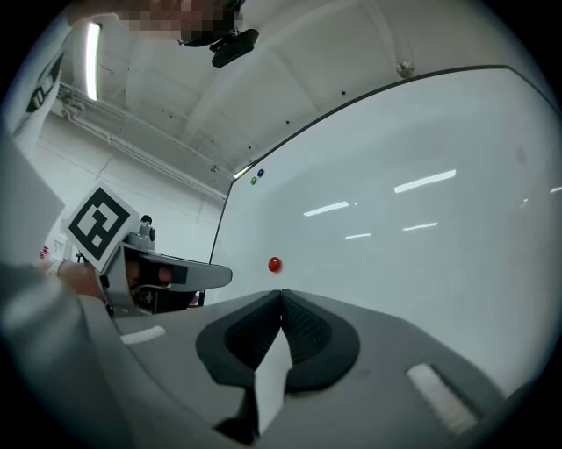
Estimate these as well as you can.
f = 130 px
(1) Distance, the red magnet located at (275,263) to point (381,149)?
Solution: 284 mm
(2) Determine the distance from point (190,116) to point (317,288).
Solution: 3374 mm
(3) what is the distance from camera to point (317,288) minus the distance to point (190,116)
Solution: -1723 mm
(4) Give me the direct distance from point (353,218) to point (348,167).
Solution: 100 mm
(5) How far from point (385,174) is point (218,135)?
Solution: 3259 mm
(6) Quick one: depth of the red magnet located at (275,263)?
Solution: 254 mm
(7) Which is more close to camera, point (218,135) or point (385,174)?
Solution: point (385,174)
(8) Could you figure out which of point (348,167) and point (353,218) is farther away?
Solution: point (348,167)
